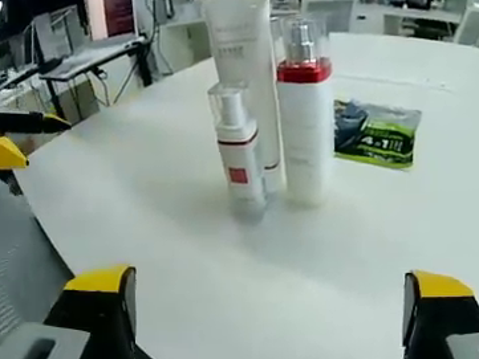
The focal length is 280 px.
Would the small bottle at pixel (236,130) go between two walls 0.012 metres apart? Yes or no?
No.
Which one is closer to the lens, the small bottle at pixel (236,130) or the green packet, in this image?
The small bottle.
